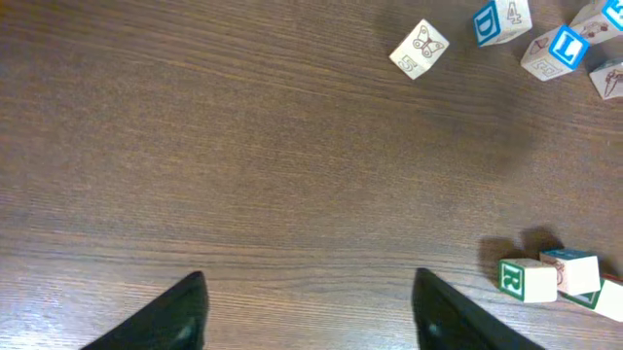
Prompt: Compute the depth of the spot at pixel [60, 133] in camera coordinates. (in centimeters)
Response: 24 centimeters

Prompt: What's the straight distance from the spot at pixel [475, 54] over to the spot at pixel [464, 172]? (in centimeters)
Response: 11 centimeters

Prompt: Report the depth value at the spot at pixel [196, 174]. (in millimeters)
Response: 258 millimeters

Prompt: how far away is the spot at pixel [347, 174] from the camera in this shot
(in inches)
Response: 11 inches

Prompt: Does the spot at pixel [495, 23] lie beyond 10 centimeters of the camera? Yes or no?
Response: Yes

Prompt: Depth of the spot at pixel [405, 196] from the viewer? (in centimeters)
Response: 28 centimeters

